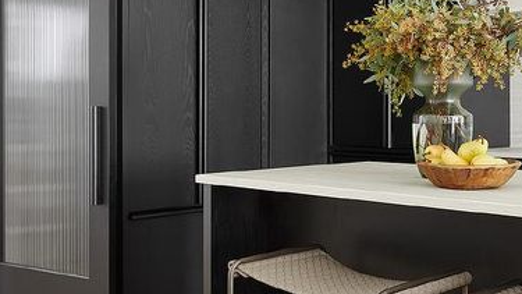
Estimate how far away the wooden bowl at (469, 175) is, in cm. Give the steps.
Edge pixels: (418, 168), (519, 168)
Real size ~ 25.7 cm
Size in the image = 519 - 418 = 101 px
Focal length ~ 750 px
Depth = focal length * real size / size in the image = 750 * 25.7 / 101 = 190.8 cm
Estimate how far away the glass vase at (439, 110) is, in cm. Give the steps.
Edge pixels: (419, 68), (419, 162)
Real size ~ 27.3 cm
Size in the image = 162 - 68 = 94 px
Depth = focal length * real size / size in the image = 750 * 27.3 / 94 = 217.8 cm
